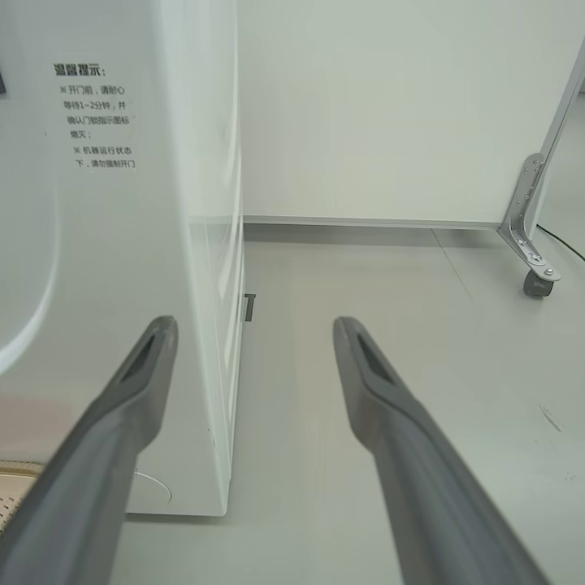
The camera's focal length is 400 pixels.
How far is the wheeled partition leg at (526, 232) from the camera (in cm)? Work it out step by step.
Physical size ≈ 23.6 cm
Edges: (519, 176), (534, 296)
Size in the image = √((534 - 519)² + (296 - 176)²) = 121 px
Depth = focal length · physical size / size in the image = 400 · 23.6 / 121 = 78.0 cm
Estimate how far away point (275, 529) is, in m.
0.43
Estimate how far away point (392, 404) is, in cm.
7.5
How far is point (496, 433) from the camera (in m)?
0.52
